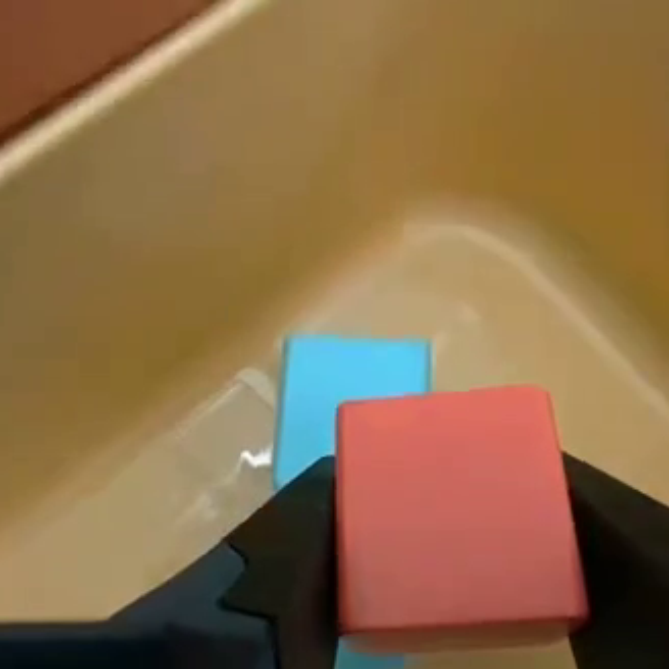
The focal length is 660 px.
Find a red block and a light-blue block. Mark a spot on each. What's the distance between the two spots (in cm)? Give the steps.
Red block: pixel (459, 551), depth ≈ 8.3 cm
Light-blue block: pixel (341, 368), depth ≈ 12.9 cm
Difference in the image plane ≈ 2.9 cm
Depth difference = 12.9 - 8.3 = 4.6 cm
Distance = √(difference in the image plane² + depth difference²) = √(2.9² + 4.6²) = 5.4 cm
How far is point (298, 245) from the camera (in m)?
0.144
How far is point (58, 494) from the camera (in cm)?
14.7
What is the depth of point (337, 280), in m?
0.160
